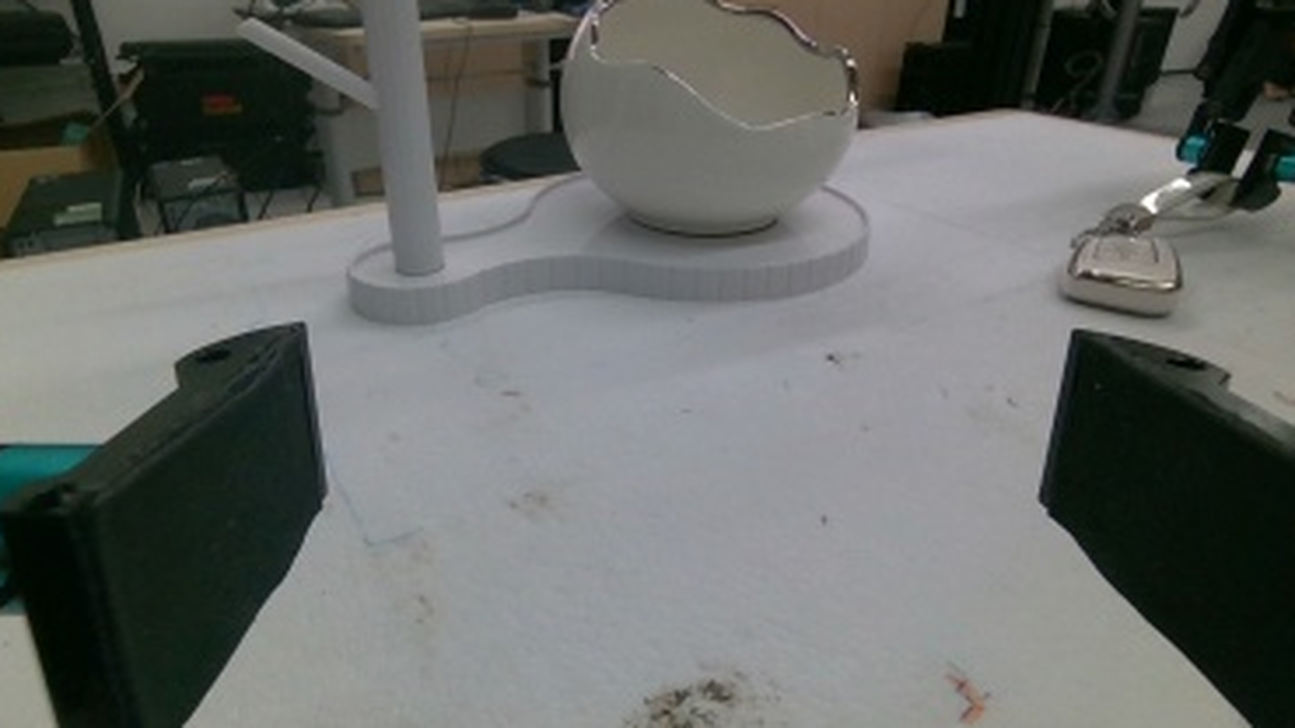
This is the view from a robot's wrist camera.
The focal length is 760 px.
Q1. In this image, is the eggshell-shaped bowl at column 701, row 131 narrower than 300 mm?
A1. Yes.

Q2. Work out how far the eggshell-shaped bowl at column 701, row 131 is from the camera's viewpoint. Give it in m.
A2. 0.300

